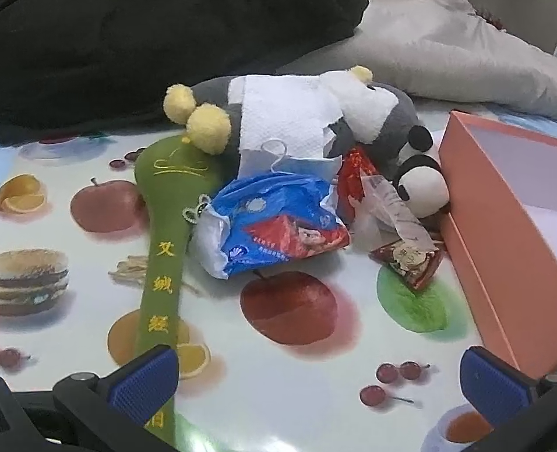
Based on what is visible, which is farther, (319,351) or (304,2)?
(304,2)

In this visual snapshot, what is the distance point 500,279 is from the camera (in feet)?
1.174

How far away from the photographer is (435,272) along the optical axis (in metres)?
0.442

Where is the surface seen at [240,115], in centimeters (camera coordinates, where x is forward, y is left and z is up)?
(43.3, 3.9, 11.2)

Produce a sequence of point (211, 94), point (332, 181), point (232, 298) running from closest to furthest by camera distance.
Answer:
point (232, 298)
point (332, 181)
point (211, 94)

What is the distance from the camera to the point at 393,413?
302 millimetres

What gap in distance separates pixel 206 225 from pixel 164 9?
0.373m

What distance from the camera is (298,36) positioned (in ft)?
1.991

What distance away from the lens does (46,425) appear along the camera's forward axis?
0.263ft

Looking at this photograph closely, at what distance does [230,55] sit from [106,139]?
202mm

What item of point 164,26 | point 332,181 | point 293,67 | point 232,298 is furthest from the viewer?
point 293,67

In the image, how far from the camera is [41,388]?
0.274 m

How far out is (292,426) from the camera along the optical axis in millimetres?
288

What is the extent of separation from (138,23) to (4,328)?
1.415ft

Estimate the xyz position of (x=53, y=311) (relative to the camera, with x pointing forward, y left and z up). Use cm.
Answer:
(33.2, 19.3, -6.9)

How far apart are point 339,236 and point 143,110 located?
1.089ft

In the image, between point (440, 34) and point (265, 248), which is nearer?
point (265, 248)

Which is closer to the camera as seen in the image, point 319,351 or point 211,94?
point 319,351

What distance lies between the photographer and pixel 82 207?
0.439 metres

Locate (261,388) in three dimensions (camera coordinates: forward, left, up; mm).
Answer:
(310, 14, -120)

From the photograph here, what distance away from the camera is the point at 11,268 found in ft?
1.172

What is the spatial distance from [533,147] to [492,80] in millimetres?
345

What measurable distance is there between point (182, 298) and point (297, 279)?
4.30 inches
